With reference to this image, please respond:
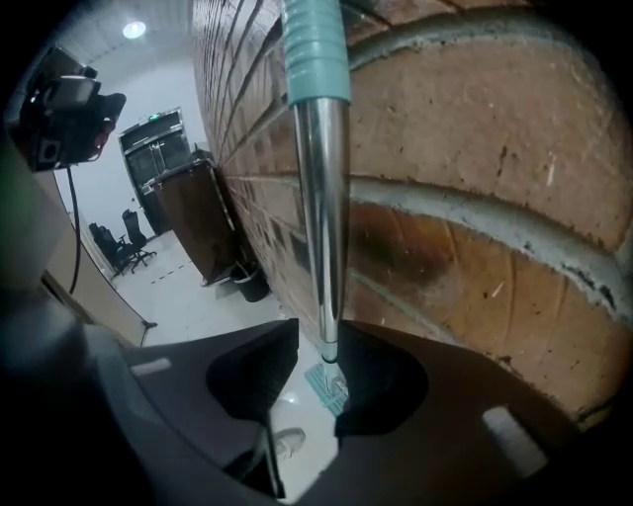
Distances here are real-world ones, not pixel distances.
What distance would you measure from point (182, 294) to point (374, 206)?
201.0cm

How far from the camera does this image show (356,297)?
0.380 feet

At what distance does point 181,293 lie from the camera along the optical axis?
128.9 cm

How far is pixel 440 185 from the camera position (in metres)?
0.038

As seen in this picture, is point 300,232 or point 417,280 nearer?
point 417,280

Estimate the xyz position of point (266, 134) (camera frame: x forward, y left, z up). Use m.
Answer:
(0.124, 0.050, 0.112)

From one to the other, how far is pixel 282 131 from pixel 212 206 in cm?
109.7

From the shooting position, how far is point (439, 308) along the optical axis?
55 mm

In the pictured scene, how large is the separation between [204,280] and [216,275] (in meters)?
0.122

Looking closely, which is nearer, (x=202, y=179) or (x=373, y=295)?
(x=373, y=295)

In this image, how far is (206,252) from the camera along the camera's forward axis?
970 millimetres

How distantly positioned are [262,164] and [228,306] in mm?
1321

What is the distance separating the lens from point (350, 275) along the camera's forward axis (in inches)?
4.29

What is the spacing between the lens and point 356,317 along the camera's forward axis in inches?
5.16

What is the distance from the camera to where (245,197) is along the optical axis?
391mm

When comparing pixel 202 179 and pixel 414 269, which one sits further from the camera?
pixel 202 179

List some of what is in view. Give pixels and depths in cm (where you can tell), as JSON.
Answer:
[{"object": "teal grip", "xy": [314, 49]}, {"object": "black bin", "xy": [251, 283], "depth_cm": 104.2}, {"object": "dark cabinet", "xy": [198, 213], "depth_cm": 85.4}]

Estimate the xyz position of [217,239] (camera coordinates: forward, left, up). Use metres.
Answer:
(1.004, 0.753, 0.061)
